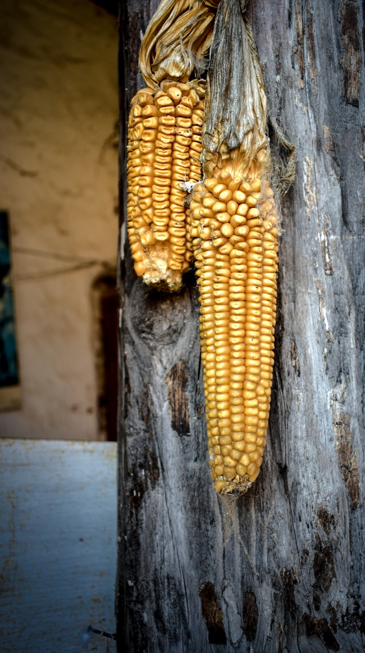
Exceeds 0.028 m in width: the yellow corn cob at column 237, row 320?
yes

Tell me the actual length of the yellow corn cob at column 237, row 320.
I'd put the yellow corn cob at column 237, row 320 at 0.180 m.

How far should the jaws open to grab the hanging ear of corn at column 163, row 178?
I'd put it at 0.042 m.

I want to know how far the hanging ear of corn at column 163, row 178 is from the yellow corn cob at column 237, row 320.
Approximately 0.096 m.

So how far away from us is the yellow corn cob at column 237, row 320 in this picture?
It's 0.310 m away.

